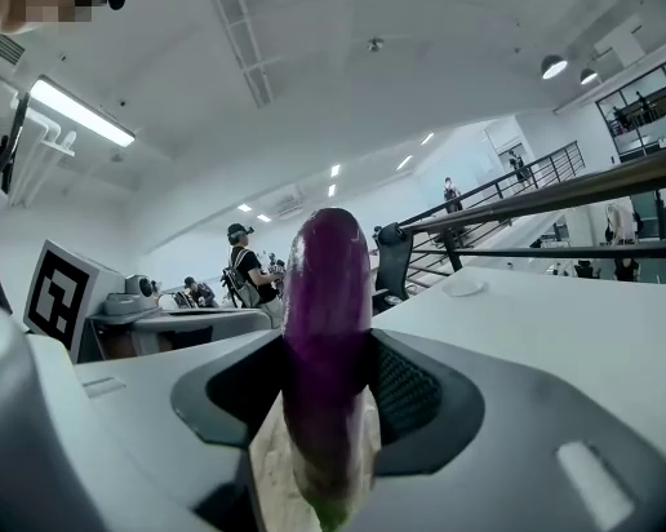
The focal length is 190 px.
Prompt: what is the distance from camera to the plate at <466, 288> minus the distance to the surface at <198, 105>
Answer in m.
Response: roughly -1.00 metres

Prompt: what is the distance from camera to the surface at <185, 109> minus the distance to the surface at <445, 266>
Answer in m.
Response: roughly -1.34 metres

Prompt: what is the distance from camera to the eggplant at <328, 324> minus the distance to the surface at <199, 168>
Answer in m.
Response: roughly -2.16 metres

